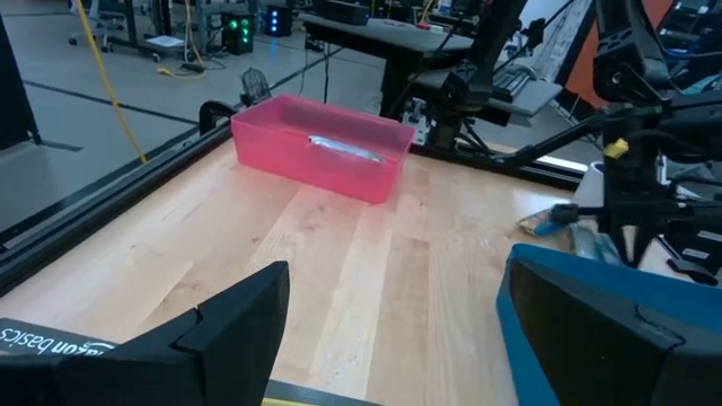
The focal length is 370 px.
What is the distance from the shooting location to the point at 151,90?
3.219 m

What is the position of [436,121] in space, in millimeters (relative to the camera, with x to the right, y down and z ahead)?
(138, -165, 703)

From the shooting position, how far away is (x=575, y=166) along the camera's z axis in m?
0.771

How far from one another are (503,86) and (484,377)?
0.892 meters

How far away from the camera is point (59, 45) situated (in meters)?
3.810

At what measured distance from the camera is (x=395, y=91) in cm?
111.9

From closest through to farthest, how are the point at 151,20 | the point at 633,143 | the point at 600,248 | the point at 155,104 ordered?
the point at 633,143 → the point at 600,248 → the point at 155,104 → the point at 151,20

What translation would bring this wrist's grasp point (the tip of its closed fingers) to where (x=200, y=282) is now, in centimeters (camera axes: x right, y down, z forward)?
(-16.5, 5.2, 23.3)

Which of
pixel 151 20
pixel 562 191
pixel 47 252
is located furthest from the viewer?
pixel 151 20

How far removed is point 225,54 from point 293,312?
5.192m

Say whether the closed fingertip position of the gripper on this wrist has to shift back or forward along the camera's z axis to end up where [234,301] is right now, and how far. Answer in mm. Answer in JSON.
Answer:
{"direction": "back", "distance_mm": 32}

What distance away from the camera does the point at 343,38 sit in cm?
114.8

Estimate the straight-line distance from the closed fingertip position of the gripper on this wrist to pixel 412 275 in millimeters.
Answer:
307

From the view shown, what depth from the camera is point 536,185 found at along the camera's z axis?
69.0 centimetres

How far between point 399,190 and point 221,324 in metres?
0.517

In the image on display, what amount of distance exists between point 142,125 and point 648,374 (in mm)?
3091

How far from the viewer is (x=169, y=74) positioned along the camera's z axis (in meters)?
3.647

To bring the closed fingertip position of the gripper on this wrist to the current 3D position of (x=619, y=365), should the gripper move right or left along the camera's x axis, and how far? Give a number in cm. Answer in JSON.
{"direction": "right", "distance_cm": 3.7}

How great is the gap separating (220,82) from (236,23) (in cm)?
157.4

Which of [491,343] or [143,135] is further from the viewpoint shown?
[143,135]

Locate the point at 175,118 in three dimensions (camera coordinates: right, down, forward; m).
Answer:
(-1.460, -0.679, 2.807)

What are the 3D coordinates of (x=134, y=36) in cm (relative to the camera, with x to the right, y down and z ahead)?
(-254.2, -188.5, 400.2)

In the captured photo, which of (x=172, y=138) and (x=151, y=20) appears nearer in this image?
(x=172, y=138)

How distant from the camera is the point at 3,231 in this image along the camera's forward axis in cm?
151.4

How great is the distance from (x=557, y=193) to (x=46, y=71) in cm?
413.7

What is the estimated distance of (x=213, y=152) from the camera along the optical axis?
56.7 cm

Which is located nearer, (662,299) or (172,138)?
(662,299)
